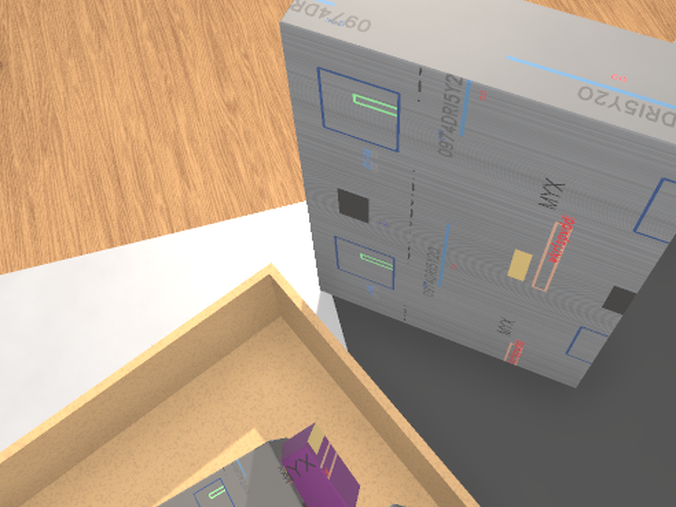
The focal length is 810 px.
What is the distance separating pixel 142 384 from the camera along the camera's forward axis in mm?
547

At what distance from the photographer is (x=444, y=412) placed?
57.8 centimetres

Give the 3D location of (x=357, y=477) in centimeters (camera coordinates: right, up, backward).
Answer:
(1.4, -15.3, -55.7)

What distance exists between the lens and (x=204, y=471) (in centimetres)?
56.4

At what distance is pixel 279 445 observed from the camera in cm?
45.5

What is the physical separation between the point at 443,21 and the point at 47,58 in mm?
1768

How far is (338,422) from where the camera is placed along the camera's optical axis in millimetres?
575

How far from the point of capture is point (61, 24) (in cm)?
198.3

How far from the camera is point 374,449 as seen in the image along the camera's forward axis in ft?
1.85

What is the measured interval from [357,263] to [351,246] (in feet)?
0.07

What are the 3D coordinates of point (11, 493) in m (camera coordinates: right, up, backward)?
(-0.211, -0.156, -0.539)

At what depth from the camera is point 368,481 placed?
55.5 centimetres

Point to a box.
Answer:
(492,157)
